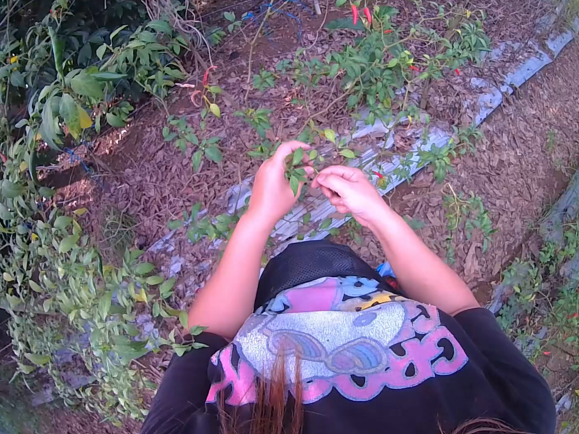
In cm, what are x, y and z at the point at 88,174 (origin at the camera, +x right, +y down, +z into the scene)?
(-192.1, -37.7, 181.8)

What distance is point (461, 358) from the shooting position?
0.162 meters

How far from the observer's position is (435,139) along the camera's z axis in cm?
126.2

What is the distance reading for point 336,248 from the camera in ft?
1.472

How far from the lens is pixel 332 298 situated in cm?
33.8

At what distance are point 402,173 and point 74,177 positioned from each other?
9.848 ft

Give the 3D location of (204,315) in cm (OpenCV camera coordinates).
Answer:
(-13.2, 14.9, 35.1)

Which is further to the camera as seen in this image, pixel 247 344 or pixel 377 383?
pixel 247 344

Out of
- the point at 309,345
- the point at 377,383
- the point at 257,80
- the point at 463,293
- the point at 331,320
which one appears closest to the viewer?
the point at 377,383

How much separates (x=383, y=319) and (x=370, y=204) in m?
0.182

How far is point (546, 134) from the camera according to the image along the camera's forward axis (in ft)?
3.688

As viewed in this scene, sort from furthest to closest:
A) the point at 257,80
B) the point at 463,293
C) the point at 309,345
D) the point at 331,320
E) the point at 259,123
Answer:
the point at 257,80
the point at 259,123
the point at 463,293
the point at 331,320
the point at 309,345

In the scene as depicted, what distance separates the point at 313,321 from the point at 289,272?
6.11 inches

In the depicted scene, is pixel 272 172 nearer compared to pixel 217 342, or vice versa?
pixel 217 342

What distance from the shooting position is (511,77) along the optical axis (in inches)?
47.41

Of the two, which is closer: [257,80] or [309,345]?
[309,345]

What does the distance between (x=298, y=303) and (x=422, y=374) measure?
21.8cm

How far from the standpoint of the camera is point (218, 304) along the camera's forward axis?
0.353 meters

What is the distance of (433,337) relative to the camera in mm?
196

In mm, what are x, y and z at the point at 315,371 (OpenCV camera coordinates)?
(20, 135, 191)

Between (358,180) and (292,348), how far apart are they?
0.264 meters

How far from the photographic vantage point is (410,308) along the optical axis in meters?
0.241

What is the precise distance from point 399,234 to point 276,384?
0.884 feet
